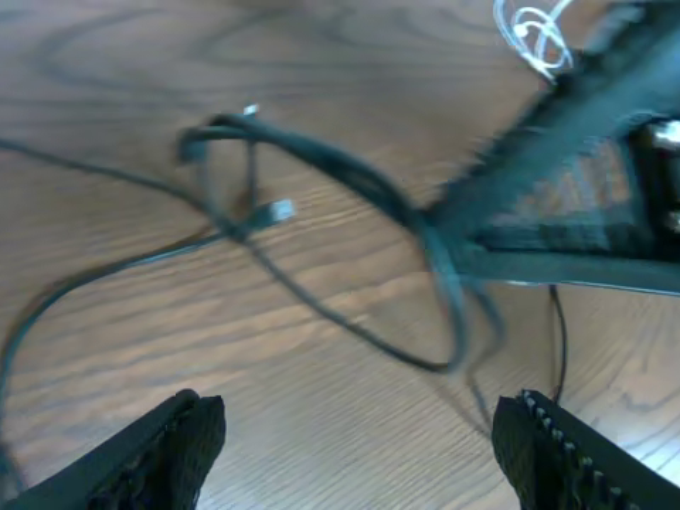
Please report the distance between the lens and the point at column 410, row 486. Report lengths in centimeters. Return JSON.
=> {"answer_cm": 33.5}
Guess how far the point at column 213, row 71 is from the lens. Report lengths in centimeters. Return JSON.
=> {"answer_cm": 37.1}
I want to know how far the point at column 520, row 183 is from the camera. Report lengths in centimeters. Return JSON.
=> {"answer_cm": 10.8}
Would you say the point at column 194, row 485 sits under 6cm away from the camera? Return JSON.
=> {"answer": false}
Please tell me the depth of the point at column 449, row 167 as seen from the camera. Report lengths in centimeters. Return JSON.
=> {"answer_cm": 45.2}
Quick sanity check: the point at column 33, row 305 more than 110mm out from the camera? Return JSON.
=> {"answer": true}
